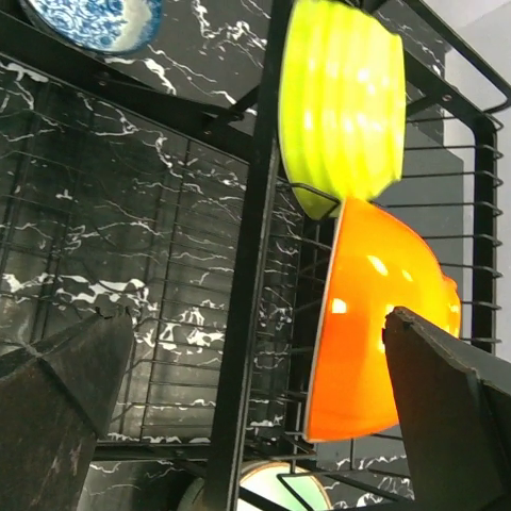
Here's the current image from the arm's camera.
Estimate depth: the blue-patterned bowl at x=111, y=27.
1: 405 millimetres 2: 221 millimetres
-> 1
Distance the end effector must still advance to draw even with the orange bowl at x=386, y=276?
1: 74 millimetres 2: 111 millimetres 3: 49 millimetres 4: 32 millimetres
-> 4
Would the tool's pointing direction hit within 30 millimetres of the orange bowl at x=386, y=276?
1: Yes 2: No
-> 2
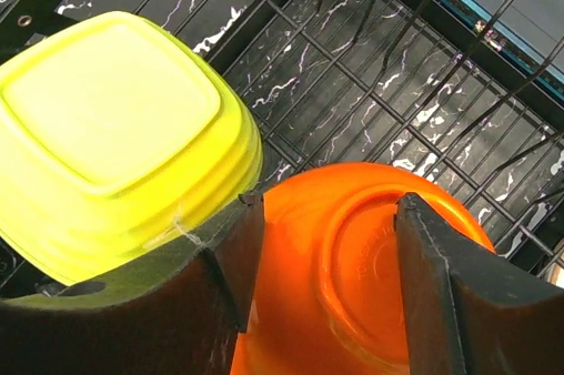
Estimate depth: the orange bowl at x=321, y=353.
1: 130 millimetres 2: 647 millimetres 3: 221 millimetres 4: 379 millimetres
-> 1
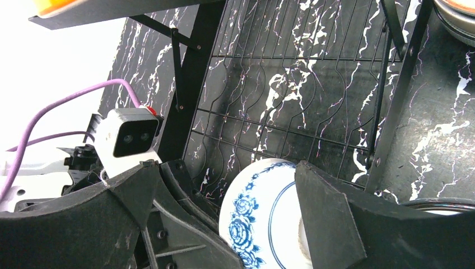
Estimate depth: the blue-white patterned bowl at x=261, y=227.
1: 82 millimetres 2: 38 millimetres 3: 178 millimetres
-> 3
